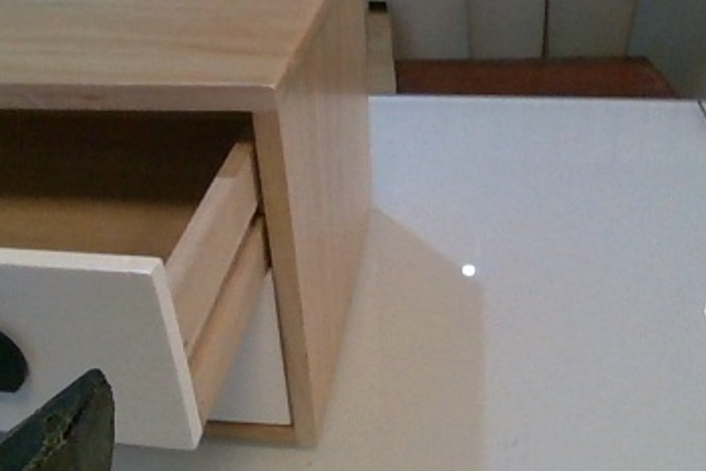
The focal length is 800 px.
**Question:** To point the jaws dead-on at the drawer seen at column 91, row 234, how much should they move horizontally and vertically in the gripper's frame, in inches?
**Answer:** 5.9 in left; 5.2 in down.

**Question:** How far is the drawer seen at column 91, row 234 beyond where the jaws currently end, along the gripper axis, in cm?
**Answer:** Approx. 26.2 cm.

